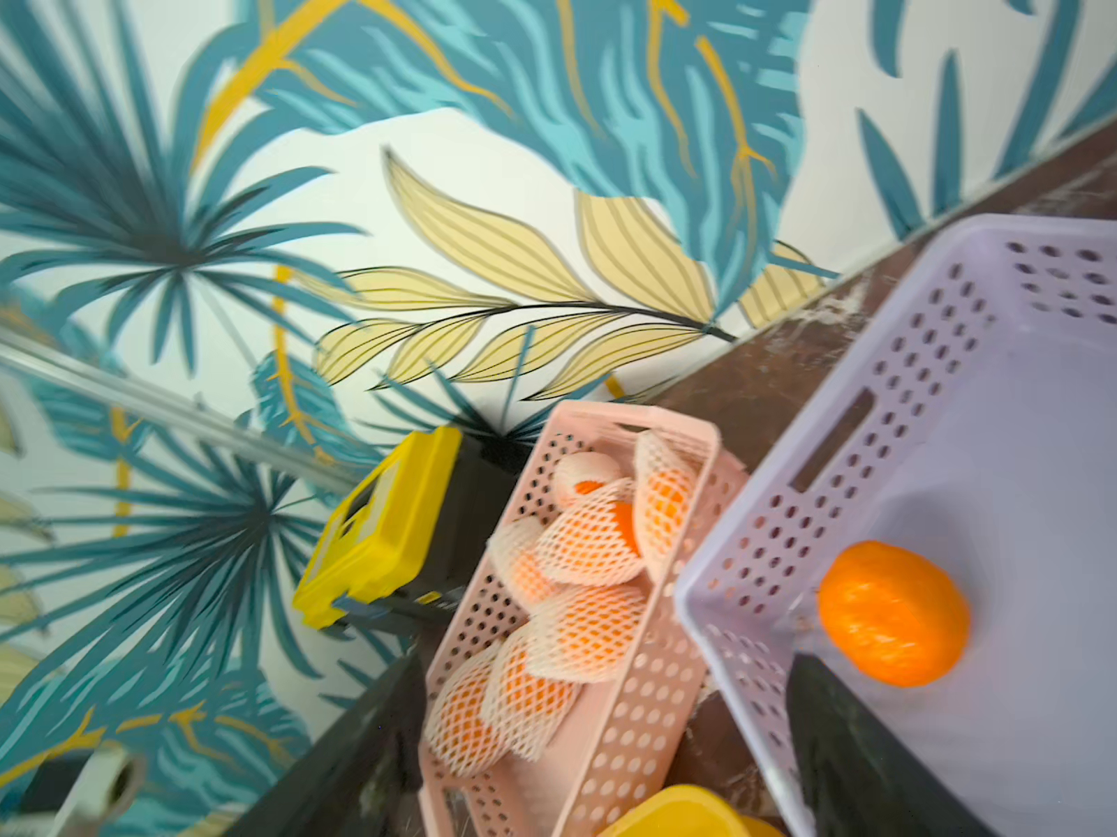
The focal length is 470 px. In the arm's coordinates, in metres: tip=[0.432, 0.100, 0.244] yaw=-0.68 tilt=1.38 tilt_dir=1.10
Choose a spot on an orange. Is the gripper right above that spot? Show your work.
Orange: pixel (894, 614)
Where the gripper would land: (995, 833)
Error right in the picture ~ 0.012 m (as if seen from straight overhead; perspective puts the point's pixel left of the landing spot)
Error up in the picture ~ 0.068 m
Picture right, in the arm's axes = (cos(yaw), sin(yaw)) = (cos(-0.68), sin(-0.68)) = (0.778, -0.629)
Picture up, in the arm's axes = (-sin(yaw), cos(yaw)) = (0.629, 0.778)
Move = error right * picture right + error up * picture up = 0.012 * (0.778, -0.629) + 0.068 * (0.629, 0.778) = (0.052, 0.045) m
New position = tip + move = (0.432, 0.100) + (0.052, 0.045) = (0.484, 0.145) m
Distance to move = sqrt(0.052**2 + 0.045**2) = 0.069 m
Lined up (within 0.02 m)? 0.069 >= 0.02, so no
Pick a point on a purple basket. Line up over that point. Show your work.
Purple basket: pixel (1057, 388)
Where the gripper would land: (995, 833)
Error right in the picture ~ 0.122 m
Error up in the picture ~ 0.161 m
Picture right, in the arm's axes = (cos(yaw), sin(yaw)) = (cos(-0.68), sin(-0.68)) = (0.778, -0.629)
Picture up, in the arm's axes = (-sin(yaw), cos(yaw)) = (0.629, 0.778)
Move = error right * picture right + error up * picture up = 0.122 * (0.778, -0.629) + 0.161 * (0.629, 0.778) = (0.196, 0.049) m
New position = tip + move = (0.432, 0.100) + (0.196, 0.049) = (0.628, 0.149) m
Distance to move = sqrt(0.196**2 + 0.049**2) = 0.202 m
Already lined up (within 0.02 m)? 0.202 >= 0.02, so no
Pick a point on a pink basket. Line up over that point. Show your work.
Pink basket: pixel (606, 759)
Where the gripper would land: (995, 833)
Error right in the picture ~ -0.175 m
Error up in the picture ~ 0.043 m
Picture right, in the arm's axes = (cos(yaw), sin(yaw)) = (cos(-0.68), sin(-0.68)) = (0.778, -0.629)
Picture up, in the arm's axes = (-sin(yaw), cos(yaw)) = (0.629, 0.778)
Move = error right * picture right + error up * picture up = -0.175 * (0.778, -0.629) + 0.043 * (0.629, 0.778) = (-0.109, 0.144) m
New position = tip + move = (0.432, 0.100) + (-0.109, 0.144) = (0.323, 0.244) m
Distance to move = sqrt((-0.109)**2 + 0.144**2) = 0.181 m
Already lined up (within 0.02 m)? 0.181 >= 0.02, so no
